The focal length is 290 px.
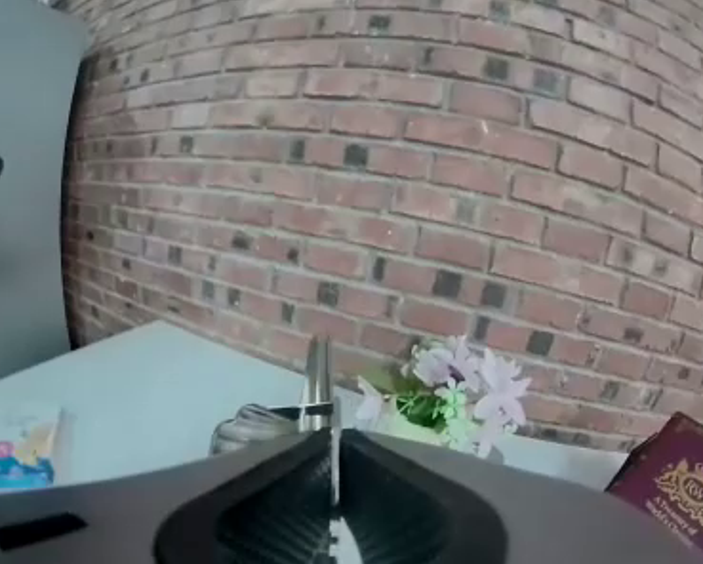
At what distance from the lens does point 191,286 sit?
0.57 metres

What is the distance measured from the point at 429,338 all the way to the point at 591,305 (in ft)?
0.92

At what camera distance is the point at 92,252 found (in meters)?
0.65

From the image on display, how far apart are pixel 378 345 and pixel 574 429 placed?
41.9 cm

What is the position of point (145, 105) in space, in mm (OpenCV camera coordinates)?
(-479, -422, 523)

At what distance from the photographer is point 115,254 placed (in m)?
0.62

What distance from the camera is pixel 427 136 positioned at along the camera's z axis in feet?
1.36

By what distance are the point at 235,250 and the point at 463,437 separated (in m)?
0.49

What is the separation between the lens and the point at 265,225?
1.669 ft

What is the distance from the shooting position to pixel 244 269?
535mm

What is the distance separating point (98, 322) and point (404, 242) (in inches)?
36.29

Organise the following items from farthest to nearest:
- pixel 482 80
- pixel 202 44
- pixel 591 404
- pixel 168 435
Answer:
pixel 202 44, pixel 591 404, pixel 482 80, pixel 168 435

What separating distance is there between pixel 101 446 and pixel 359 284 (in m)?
0.45

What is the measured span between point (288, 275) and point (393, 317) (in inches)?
7.97

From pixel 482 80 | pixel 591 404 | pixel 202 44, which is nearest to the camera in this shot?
pixel 482 80

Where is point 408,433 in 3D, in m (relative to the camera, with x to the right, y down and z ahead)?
(0.073, 0.188, 0.329)

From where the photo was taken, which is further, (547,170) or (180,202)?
(180,202)

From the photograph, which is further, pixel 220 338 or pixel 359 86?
pixel 220 338

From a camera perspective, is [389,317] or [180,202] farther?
[180,202]

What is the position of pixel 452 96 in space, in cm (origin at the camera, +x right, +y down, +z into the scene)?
(15.9, -28.9, 39.3)

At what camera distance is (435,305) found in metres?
0.46

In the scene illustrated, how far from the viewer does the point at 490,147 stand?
396mm

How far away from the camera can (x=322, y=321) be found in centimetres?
51.5
